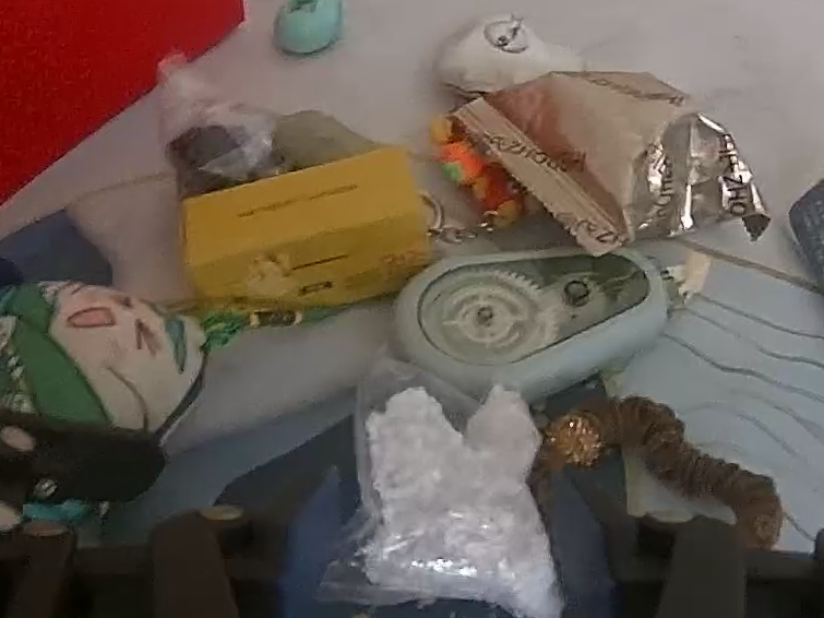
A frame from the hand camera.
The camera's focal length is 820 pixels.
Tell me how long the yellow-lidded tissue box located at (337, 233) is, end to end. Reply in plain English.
The estimate for the length of the yellow-lidded tissue box located at (337, 233) is 6.8 cm.
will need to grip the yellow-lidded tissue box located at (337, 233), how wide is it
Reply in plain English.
The real-world width of the yellow-lidded tissue box located at (337, 233) is close to 4.0 cm.
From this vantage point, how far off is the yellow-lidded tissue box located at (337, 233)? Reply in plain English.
From the viewpoint of this photo, the yellow-lidded tissue box located at (337, 233) is 22.4 cm away.
